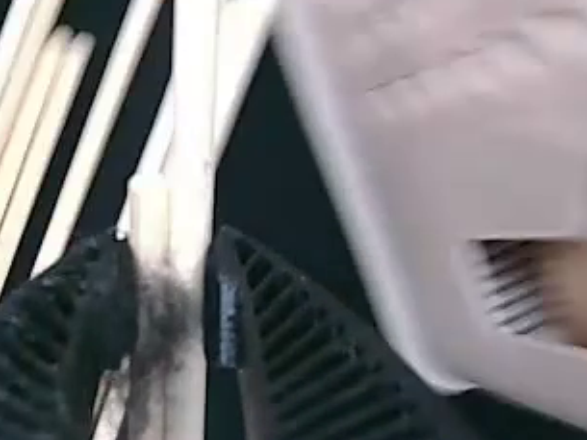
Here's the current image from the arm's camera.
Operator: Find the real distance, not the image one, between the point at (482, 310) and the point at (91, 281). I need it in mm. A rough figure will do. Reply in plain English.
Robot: I'd say 117 millimeters.
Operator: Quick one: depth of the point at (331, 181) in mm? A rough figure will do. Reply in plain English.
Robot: About 239 millimeters from the camera.
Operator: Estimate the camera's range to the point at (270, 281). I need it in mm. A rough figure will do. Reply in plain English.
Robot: Roughly 119 millimeters from the viewpoint.
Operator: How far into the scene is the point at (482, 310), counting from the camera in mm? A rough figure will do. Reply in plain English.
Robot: Roughly 208 millimeters.
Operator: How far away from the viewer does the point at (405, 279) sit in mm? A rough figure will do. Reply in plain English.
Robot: Maybe 237 millimeters.
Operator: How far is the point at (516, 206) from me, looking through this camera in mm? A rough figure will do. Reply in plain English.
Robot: About 177 millimeters.
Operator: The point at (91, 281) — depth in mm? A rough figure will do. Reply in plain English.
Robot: It's roughly 116 millimeters from the lens.
